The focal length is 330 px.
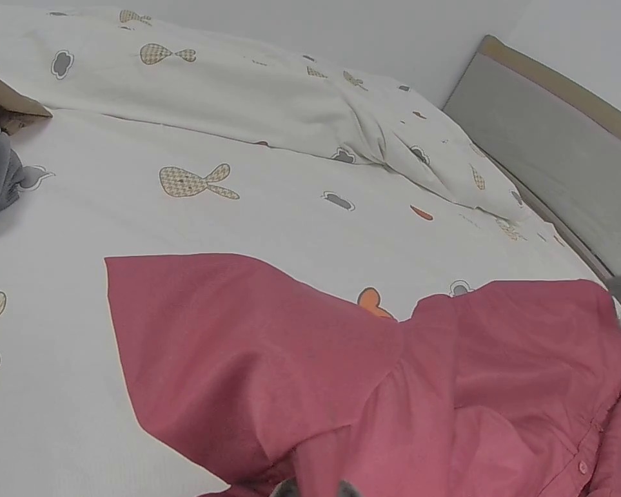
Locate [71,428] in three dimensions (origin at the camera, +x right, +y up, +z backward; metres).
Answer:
(-0.122, -0.085, -0.130)

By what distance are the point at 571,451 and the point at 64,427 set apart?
1.189 feet

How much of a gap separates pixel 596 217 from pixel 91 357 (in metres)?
1.16

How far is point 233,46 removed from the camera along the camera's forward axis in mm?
719

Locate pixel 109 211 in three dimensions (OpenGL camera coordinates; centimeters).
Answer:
(-16.9, 3.6, -26.0)

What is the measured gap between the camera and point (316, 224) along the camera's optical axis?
14.12 inches

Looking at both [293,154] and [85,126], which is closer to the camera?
[85,126]

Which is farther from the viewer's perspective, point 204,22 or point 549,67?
point 549,67

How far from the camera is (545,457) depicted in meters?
0.19

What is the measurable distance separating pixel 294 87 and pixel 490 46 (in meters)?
1.08

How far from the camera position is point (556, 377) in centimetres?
24.4

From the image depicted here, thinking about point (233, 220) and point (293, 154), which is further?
point (293, 154)

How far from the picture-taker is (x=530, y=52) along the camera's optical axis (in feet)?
3.57

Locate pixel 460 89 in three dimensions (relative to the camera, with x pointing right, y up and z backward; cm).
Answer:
(57.8, 64.0, -121.9)

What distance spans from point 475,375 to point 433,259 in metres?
0.20

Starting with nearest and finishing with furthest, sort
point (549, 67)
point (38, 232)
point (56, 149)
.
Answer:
point (38, 232)
point (56, 149)
point (549, 67)

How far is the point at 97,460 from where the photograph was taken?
0.406 feet

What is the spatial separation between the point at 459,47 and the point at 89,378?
1.43m

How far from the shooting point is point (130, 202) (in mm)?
278

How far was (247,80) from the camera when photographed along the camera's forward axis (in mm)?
471

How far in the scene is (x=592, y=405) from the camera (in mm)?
241

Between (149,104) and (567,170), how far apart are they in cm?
110.4

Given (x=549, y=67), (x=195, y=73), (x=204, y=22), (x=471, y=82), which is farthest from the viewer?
(x=471, y=82)
